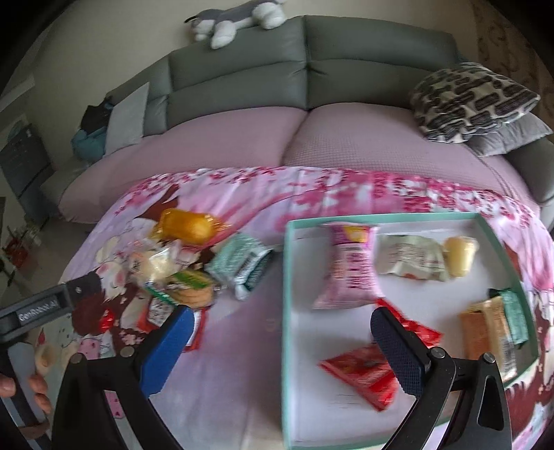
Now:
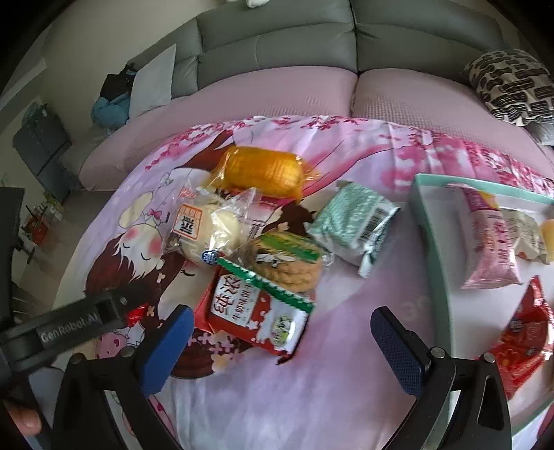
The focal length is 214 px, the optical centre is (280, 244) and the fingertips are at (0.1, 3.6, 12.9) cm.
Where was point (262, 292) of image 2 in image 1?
[174, 308]
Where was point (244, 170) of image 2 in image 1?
[174, 226]
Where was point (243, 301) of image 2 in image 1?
[165, 313]
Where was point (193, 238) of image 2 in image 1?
[140, 273]
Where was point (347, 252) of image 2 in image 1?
[228, 283]
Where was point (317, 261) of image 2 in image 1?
[205, 289]
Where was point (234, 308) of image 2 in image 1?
[159, 317]
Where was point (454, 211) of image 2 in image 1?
[326, 246]
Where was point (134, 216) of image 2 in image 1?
[106, 254]
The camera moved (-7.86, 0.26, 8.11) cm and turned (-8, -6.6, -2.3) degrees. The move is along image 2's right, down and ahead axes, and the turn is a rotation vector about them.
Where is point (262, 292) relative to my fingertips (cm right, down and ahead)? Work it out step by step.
Match in image 1: (174, 308)
Lens distortion: too large to triangulate
Depth ≈ 13.6 cm
Right of the camera = (x - centre x) · depth / focal length = (262 - 280) · 13.6 / 214 = -1.1 cm
Down from the camera = (y - centre y) · depth / focal length = (292 - 244) · 13.6 / 214 = 3.1 cm
From the fingertips = (right, down, depth) - fingertips = (-1.1, 3.1, 13.6) - (0.1, 3.6, 12.9) = (-1.2, -0.5, 0.7) cm
Between the fingers? maybe
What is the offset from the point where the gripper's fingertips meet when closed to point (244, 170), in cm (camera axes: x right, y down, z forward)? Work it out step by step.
Match in image 1: (174, 226)
Lens distortion: too large to triangulate
Depth ≈ 18.9 cm
Right of the camera ≈ -3.4 cm
Down from the camera ≈ -6.9 cm
From the fingertips = (right, down, depth) - fingertips = (-3.4, -6.9, 18.9) - (0.1, 3.6, 12.9) = (-3.5, -10.5, 6.0) cm
Between the fingers? no
